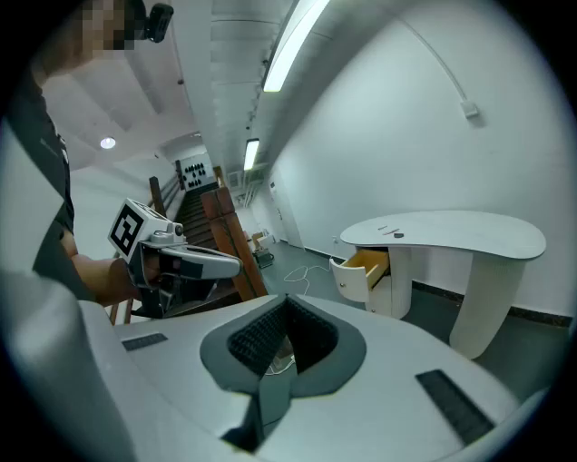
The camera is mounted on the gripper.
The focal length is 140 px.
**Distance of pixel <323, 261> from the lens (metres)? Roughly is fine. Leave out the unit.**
2.33

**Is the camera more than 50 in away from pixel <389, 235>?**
nope

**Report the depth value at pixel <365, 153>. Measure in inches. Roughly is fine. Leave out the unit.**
42

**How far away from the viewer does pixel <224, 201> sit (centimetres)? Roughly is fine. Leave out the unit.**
70

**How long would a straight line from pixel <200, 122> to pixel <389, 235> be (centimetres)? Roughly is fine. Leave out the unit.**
213

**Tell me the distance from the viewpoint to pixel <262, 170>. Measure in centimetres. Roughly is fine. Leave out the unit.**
380

